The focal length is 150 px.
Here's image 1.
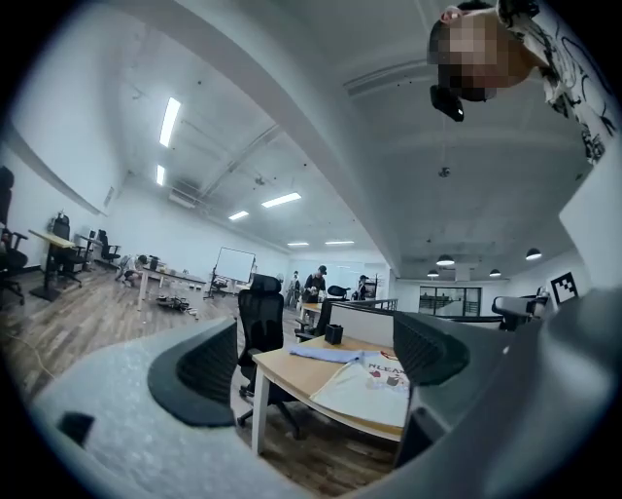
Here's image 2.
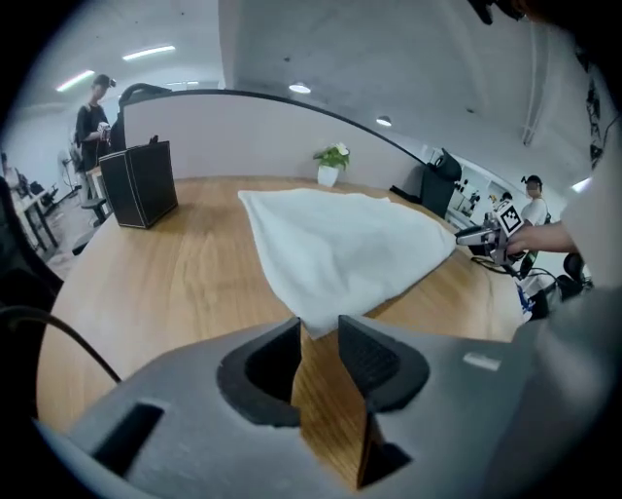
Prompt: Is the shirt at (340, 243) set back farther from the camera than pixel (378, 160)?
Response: No.

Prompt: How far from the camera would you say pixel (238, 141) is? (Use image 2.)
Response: 1 ft.

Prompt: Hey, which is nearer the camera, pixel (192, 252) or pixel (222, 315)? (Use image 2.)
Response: Pixel (222, 315).

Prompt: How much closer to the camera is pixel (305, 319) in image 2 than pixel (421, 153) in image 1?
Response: 6 ft.

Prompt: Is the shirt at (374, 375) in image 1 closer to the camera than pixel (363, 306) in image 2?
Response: No.

